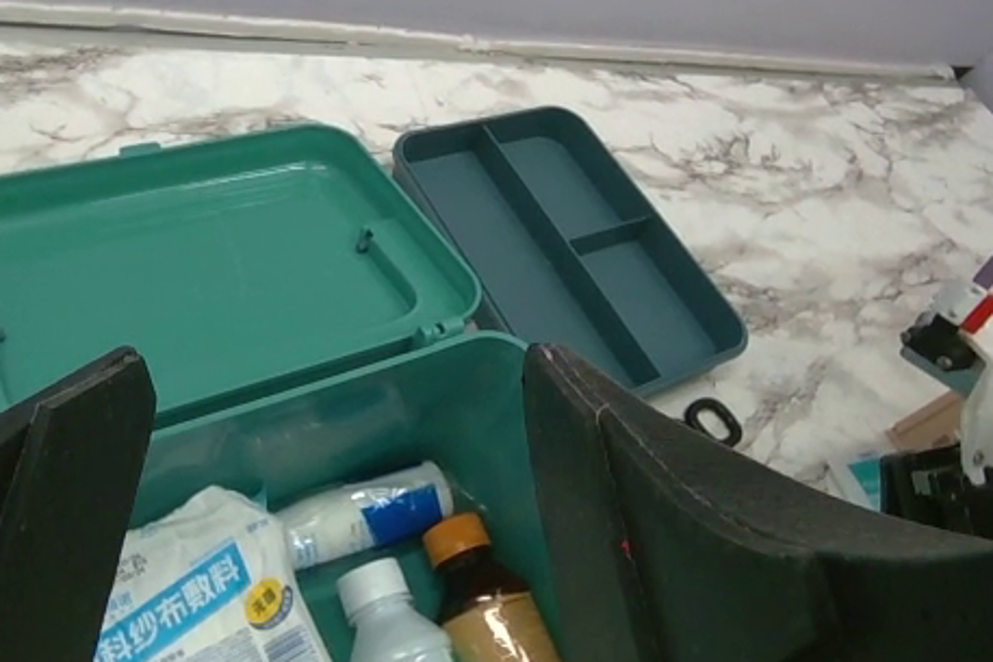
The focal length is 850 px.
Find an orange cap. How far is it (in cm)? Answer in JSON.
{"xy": [452, 535], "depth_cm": 38.1}
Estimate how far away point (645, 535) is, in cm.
8.6
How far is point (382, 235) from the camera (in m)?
0.409
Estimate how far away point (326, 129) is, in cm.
44.6
